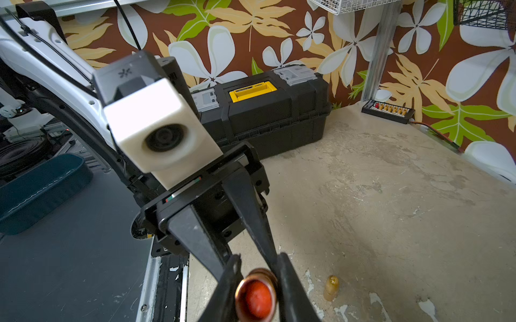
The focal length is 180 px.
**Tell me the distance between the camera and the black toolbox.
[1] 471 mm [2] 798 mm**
1

